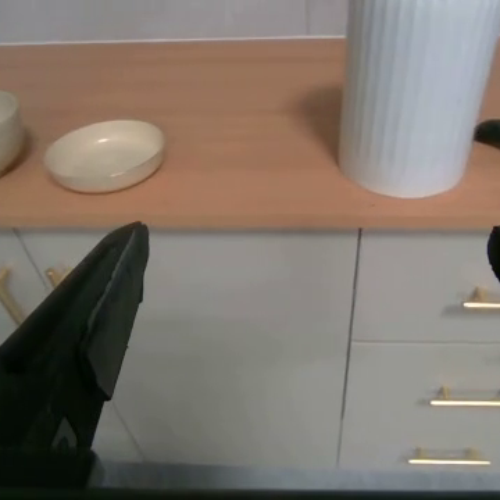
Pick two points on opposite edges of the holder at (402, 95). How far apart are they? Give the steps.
Actual size ≈ 12.7 cm
Endpoints: (343, 91), (480, 101)
Size in the image = √((480 − 343)² + (101 − 91)²) = 137 px
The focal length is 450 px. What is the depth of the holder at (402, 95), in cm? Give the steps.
Depth = focal length × actual size ÷ size in the image = 450 × 12.7 ÷ 137 = 41.7 cm
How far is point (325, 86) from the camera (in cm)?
67.0
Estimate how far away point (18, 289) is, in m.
0.581
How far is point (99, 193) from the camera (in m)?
0.486
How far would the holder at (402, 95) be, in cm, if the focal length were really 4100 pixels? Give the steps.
Depth = focal length × actual size ÷ size in the image = 4100 × 12.7 ÷ 137 = 380.1 cm
